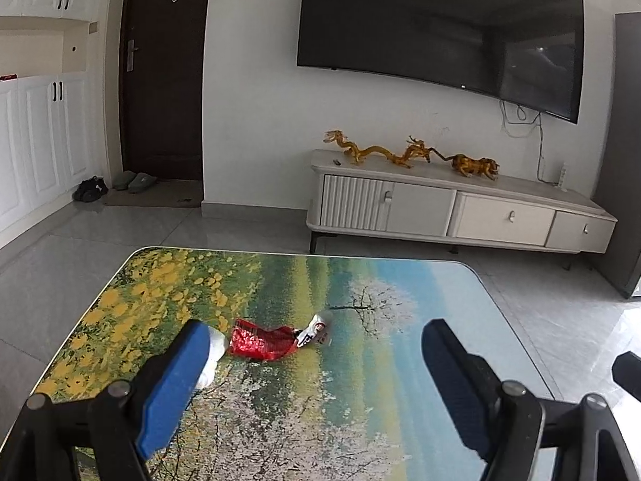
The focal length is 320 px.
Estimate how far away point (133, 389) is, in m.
0.07
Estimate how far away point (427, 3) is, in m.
1.14
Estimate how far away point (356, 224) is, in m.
1.39
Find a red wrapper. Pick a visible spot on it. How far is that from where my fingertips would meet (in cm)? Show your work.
Where the fingertips would meet: pixel (316, 319), depth ≈ 13.1 cm
Red wrapper: pixel (252, 341), depth ≈ 32.8 cm
Ahead = object depth − fingertip depth = 32.8 − 13.1 = 19.7 cm
Right of the fingertips ≈ -6.9 cm
Down from the fingertips ≈ 7.9 cm
Straight-line distance = √(ahead² + right² + down²) = √(19.7² + (-6.9)² + 7.9²) = 22.3 cm
